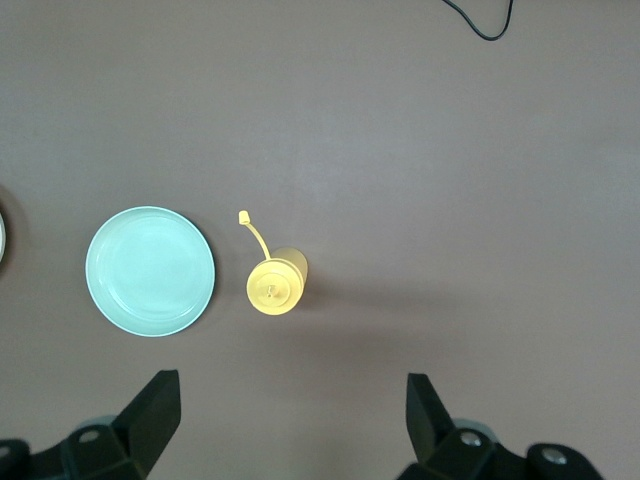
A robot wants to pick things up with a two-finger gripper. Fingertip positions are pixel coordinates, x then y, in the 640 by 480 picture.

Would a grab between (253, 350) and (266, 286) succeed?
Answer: No

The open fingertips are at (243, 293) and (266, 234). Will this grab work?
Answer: No

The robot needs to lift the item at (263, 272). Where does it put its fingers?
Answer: [[264, 317], [279, 250]]

